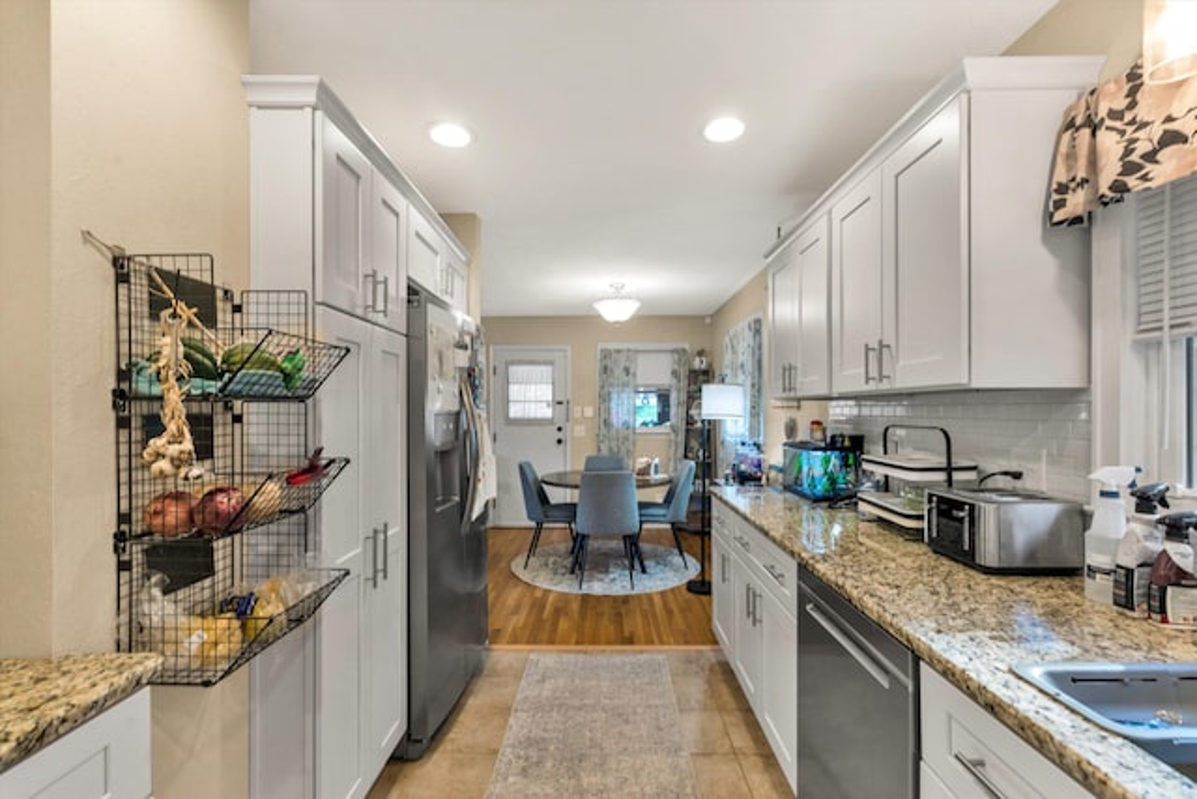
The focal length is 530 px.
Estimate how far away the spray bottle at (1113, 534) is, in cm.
119.6
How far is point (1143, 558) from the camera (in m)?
1.13
